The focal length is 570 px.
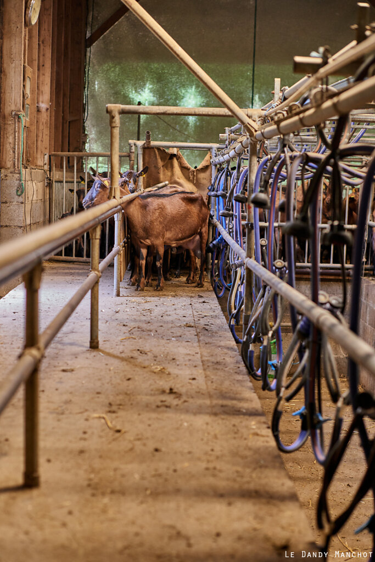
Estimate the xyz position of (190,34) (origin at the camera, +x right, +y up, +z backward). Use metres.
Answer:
(0.08, 6.34, -14.69)

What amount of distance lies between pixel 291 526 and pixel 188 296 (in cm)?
429

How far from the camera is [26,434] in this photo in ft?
5.80

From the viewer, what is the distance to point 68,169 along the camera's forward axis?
1243cm

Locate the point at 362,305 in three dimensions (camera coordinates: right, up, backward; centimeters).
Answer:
(204, -28, -665)

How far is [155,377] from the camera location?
120 inches

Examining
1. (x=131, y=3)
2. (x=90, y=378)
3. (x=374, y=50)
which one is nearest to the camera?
(x=374, y=50)

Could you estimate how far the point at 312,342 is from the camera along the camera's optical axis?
6.87 feet

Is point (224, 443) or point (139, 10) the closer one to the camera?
point (224, 443)

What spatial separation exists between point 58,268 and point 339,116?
21.5 ft

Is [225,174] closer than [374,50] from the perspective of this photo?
No

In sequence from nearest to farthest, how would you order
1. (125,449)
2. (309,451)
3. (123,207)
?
(125,449)
(309,451)
(123,207)

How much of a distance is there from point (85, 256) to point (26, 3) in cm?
396

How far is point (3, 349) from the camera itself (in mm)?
3469

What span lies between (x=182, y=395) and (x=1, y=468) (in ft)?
3.43

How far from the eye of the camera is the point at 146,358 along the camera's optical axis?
340 cm

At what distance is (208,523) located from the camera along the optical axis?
5.46 feet

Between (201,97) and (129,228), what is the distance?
8.88 metres

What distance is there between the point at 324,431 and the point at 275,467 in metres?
3.38

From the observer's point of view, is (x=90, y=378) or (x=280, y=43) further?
(x=280, y=43)

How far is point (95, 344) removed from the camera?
3545 millimetres

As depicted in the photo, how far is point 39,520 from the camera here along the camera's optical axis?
1.61m

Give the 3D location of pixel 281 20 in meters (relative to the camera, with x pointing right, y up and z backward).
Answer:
(2.43, 6.70, -14.69)
